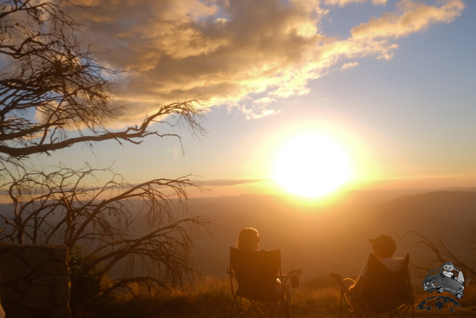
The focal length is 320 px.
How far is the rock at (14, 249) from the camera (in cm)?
328.1
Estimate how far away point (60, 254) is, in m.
3.42
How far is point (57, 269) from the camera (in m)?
3.39
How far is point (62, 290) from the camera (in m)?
3.38
